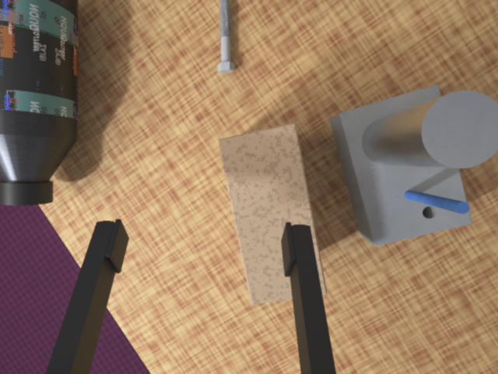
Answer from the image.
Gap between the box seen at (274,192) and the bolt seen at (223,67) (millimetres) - 45 millimeters
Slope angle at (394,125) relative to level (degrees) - 90 degrees
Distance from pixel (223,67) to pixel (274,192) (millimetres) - 93 millimeters
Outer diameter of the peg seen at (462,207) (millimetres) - 5 millimeters
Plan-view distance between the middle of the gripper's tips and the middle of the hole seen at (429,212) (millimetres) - 112 millimeters
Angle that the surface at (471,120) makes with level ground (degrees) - 0 degrees
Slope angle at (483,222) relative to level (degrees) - 0 degrees
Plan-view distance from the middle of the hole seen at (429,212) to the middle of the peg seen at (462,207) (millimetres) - 14 millimeters
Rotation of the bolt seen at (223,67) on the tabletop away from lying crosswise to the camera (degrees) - 89 degrees
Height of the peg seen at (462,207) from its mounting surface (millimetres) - 47 millimeters
